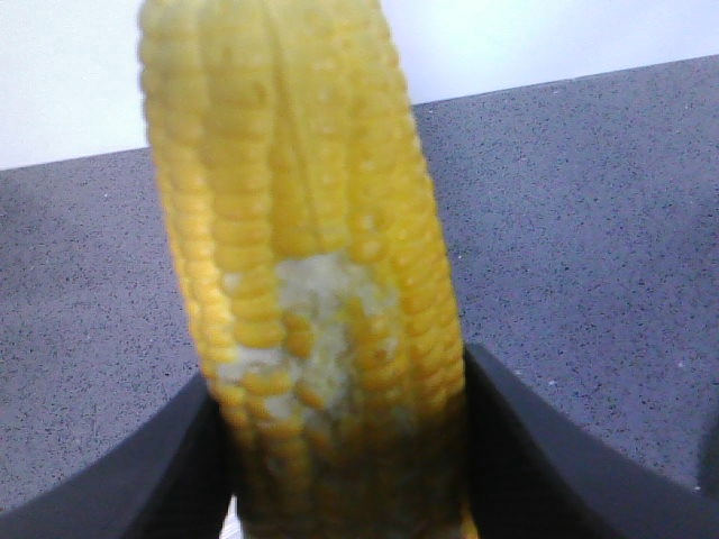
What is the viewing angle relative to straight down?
~25 degrees

